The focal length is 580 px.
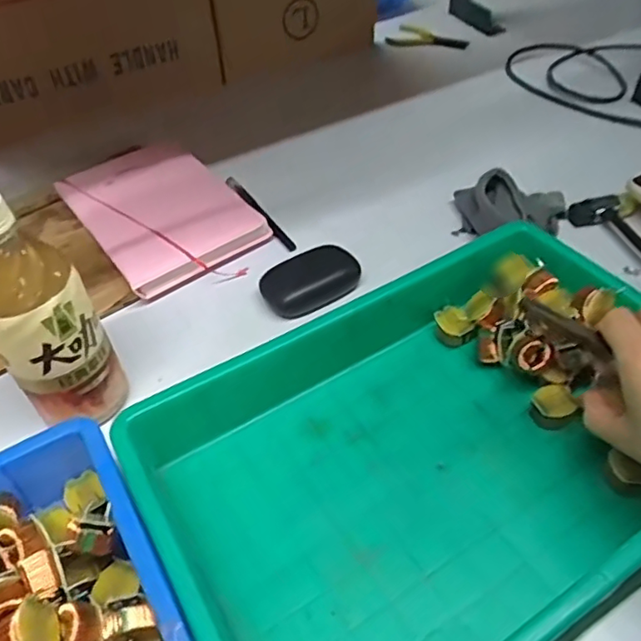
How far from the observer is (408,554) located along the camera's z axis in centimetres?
36.5

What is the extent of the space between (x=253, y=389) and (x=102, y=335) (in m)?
0.115

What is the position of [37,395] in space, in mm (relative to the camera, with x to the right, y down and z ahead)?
(-197, 52, 405)

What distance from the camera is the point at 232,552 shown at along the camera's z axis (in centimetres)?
36.6

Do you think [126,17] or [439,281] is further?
[126,17]

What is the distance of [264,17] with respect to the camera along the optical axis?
2.734ft

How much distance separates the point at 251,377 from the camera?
0.415m

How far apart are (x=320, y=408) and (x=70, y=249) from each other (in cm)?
32.8

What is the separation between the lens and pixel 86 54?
730 mm

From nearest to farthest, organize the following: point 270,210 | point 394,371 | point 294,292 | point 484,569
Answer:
point 484,569 < point 394,371 < point 294,292 < point 270,210

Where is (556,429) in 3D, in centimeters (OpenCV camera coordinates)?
(16.7, 7.7, 41.3)

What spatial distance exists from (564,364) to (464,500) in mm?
123

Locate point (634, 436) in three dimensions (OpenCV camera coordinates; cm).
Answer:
(17.1, 6.3, 31.7)

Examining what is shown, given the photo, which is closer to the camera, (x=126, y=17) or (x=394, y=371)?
(x=394, y=371)

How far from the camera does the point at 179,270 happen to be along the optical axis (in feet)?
1.747

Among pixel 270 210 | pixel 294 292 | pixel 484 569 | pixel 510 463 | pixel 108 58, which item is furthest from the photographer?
pixel 108 58

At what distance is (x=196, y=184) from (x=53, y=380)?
0.295 m

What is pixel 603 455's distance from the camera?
388 mm

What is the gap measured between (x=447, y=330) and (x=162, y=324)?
243 millimetres

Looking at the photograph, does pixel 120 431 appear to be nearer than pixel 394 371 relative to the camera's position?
Yes

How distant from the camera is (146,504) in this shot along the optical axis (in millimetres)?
335

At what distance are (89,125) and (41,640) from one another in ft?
2.171

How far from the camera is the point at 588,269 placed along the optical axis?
1.497ft
